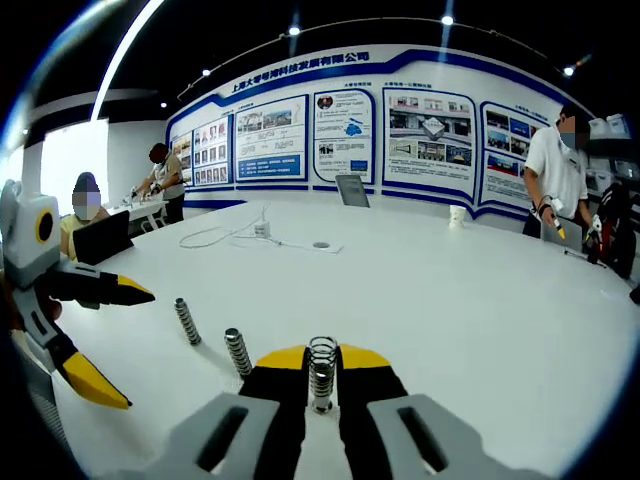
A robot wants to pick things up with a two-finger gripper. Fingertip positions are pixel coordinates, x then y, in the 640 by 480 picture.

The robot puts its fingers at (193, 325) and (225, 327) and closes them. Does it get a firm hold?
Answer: No

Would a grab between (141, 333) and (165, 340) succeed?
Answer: No

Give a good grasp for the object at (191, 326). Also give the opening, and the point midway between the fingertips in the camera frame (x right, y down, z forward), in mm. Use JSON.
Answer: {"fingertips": [[179, 342], [193, 308]], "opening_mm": 58, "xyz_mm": [-148, 83, 181]}

